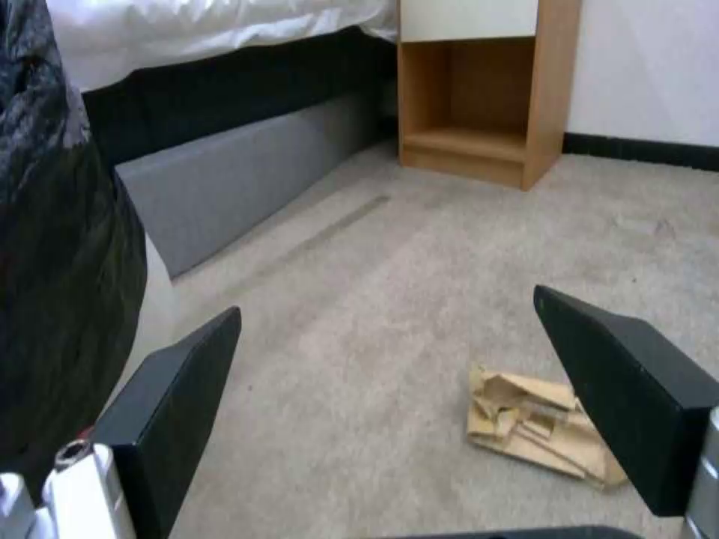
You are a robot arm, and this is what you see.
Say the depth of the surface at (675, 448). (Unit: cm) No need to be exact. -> That's 7 centimeters.
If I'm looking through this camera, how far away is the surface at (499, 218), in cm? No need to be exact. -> Roughly 82 centimeters from the viewpoint.
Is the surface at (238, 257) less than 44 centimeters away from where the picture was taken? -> Nope.
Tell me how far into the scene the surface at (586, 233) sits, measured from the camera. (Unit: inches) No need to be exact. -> 29 inches or so.
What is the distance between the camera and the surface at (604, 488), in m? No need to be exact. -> Roughly 0.35 meters from the viewpoint.
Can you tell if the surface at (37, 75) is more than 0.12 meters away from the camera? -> Yep.
